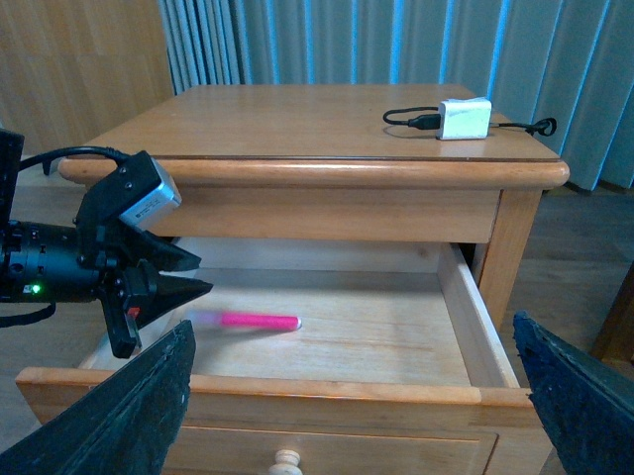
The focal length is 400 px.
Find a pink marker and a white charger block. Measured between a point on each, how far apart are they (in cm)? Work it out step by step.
Pink marker: pixel (203, 317), depth ~ 46.8 cm
White charger block: pixel (466, 118), depth ~ 38.4 cm
Difference in the image plane ~ 35.1 cm
Depth difference = 46.8 - 38.4 = 8.4 cm
Distance = sqrt(difference in the image plane**2 + depth difference**2) = sqrt(35.1**2 + 8.4**2) = 36.1 cm
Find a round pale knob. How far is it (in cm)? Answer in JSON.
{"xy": [287, 459], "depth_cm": 28.1}
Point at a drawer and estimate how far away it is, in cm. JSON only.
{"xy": [304, 391], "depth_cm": 25.4}
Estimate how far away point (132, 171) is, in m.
0.290
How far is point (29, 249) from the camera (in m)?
0.256
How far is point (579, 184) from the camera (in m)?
1.398
